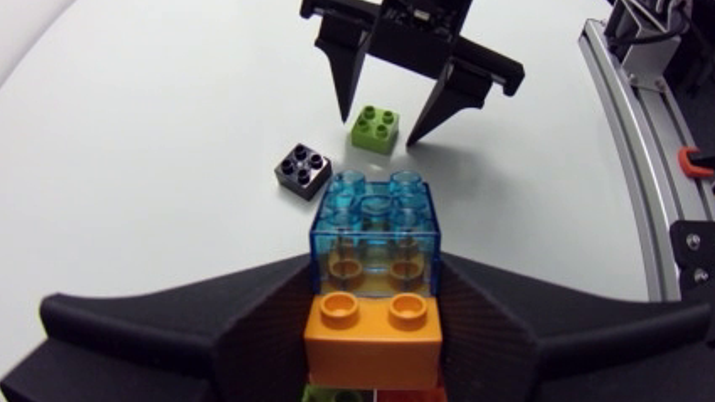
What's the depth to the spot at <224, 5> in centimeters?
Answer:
44.2
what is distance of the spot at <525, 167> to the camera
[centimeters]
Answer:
29.9
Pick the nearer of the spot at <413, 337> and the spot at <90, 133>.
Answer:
spot at <413, 337>
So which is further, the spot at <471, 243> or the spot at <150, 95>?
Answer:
spot at <150, 95>
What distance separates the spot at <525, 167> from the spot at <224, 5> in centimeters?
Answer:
42.2
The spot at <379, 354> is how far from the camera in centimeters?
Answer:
8.7
